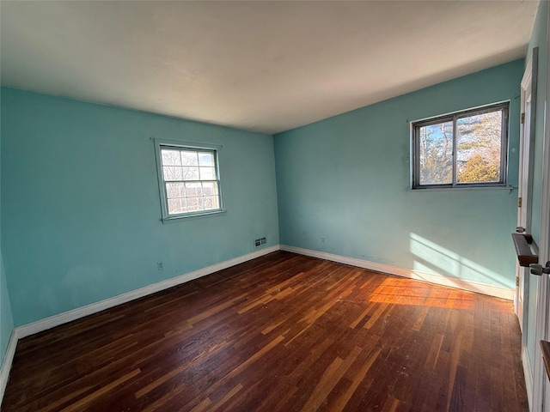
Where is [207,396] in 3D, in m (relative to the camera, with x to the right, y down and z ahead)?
(-0.46, 1.31, 1.51)

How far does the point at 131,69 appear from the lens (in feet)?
6.61

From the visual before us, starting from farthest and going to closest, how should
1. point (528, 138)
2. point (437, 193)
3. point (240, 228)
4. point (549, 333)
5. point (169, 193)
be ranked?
point (240, 228), point (169, 193), point (437, 193), point (528, 138), point (549, 333)

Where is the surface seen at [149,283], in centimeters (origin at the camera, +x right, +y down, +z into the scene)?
(-178, 111, 314)

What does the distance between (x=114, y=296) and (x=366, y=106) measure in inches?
174

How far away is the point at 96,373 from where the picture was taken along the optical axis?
5.83 feet

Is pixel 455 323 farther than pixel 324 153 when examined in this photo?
No

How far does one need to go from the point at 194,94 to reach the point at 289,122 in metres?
1.82

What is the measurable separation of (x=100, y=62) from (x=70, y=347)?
265 cm

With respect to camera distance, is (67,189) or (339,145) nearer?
(67,189)

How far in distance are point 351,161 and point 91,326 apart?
405 centimetres

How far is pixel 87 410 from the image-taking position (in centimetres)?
146

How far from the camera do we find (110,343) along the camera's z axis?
2135 millimetres

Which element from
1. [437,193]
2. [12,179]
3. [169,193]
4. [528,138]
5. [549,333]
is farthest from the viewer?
[169,193]

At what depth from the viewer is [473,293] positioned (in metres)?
2.66

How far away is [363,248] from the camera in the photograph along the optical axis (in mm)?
3629

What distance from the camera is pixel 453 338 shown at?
75.8 inches

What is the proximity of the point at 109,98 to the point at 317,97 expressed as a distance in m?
2.53

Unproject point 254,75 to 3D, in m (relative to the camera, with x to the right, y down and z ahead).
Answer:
(-0.21, -1.34, 2.25)

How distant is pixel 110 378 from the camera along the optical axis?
1719mm

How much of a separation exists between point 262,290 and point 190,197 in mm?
1883

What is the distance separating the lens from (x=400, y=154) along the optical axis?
3090 millimetres

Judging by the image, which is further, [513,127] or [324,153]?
[324,153]
